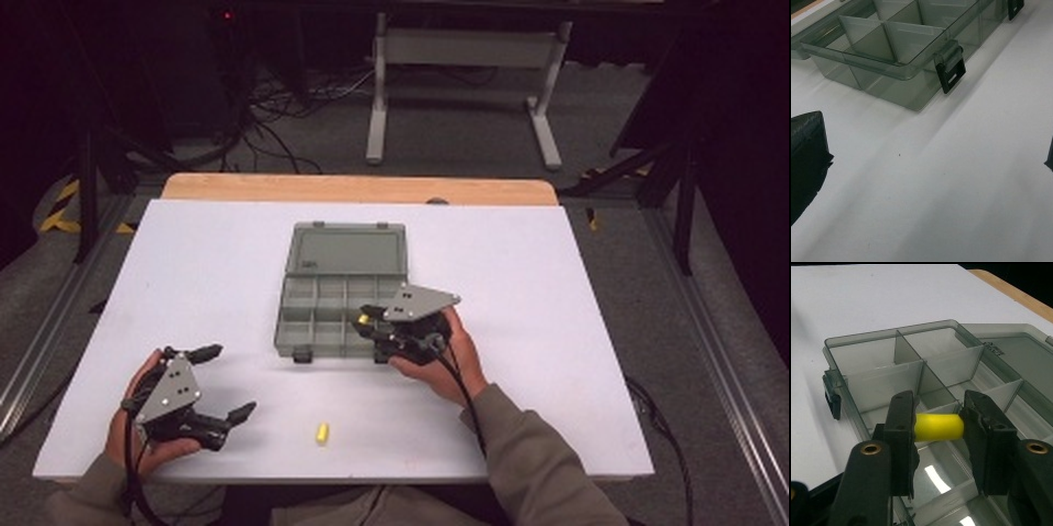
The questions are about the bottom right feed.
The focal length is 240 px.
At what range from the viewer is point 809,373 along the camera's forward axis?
221 millimetres

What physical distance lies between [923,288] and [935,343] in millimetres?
190

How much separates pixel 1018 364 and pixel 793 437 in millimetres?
234

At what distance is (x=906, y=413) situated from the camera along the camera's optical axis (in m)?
0.087

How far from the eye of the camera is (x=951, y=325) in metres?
0.243

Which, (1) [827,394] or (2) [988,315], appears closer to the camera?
(1) [827,394]

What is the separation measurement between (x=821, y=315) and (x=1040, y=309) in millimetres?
385

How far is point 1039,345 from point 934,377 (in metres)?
0.194

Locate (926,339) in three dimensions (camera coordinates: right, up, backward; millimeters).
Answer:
(5, 55, -237)

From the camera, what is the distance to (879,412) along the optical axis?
0.198 m

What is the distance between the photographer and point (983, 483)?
7.8 cm

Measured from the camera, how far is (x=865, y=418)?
19.2 cm

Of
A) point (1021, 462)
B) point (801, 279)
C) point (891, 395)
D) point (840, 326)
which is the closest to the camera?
point (1021, 462)

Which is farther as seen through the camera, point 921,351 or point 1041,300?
point 1041,300

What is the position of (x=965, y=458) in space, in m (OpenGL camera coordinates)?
(0.031, -0.046, -0.172)

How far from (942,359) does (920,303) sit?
19.0 centimetres

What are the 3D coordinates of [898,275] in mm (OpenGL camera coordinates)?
(-42, 209, -416)

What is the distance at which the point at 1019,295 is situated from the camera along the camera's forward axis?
19.13 inches

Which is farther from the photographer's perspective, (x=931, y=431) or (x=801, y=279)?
(x=801, y=279)

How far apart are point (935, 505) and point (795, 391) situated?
0.156 meters

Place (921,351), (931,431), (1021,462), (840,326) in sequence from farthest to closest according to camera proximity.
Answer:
(840,326)
(921,351)
(931,431)
(1021,462)

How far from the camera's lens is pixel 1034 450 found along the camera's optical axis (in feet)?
0.224

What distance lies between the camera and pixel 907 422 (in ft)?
0.261
